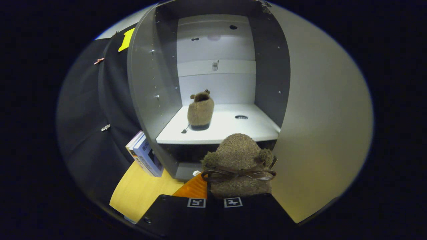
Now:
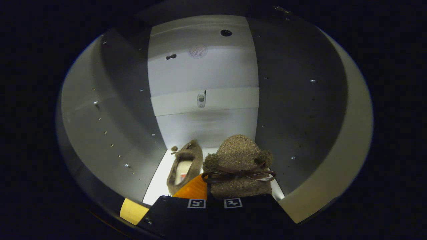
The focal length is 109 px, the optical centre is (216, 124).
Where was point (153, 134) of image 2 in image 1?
[176, 87]
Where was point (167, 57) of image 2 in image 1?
[192, 39]
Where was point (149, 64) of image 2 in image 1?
[178, 43]
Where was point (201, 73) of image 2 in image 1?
[216, 50]
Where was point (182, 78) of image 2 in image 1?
[203, 52]
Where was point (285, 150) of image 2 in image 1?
[273, 90]
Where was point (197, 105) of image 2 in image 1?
[212, 69]
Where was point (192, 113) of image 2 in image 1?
[207, 74]
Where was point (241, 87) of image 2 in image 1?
[242, 59]
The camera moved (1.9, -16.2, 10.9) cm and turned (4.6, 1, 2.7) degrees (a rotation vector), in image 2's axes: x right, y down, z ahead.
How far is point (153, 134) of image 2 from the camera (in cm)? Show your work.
Same point in image 1: (176, 87)
Lens distortion: too large to triangulate
Depth ≈ 30.5 cm
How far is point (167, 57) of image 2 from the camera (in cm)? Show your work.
Same point in image 1: (192, 39)
Lens distortion: too large to triangulate
Depth ≈ 23.7 cm
